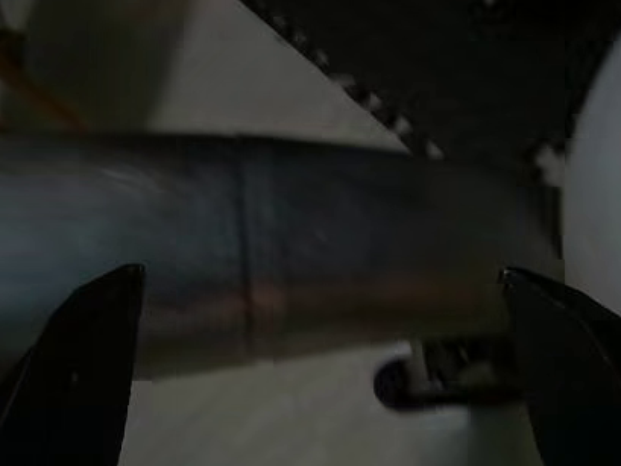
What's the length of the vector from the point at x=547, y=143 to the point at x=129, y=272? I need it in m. 0.644 m.
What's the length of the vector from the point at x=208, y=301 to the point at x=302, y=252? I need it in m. 0.037 m.
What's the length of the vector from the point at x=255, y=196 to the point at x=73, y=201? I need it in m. 0.061 m.
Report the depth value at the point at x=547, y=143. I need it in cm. 66.9 cm.
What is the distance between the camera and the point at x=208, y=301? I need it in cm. 21.1 cm.
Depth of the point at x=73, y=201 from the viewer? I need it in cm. 19.3 cm.
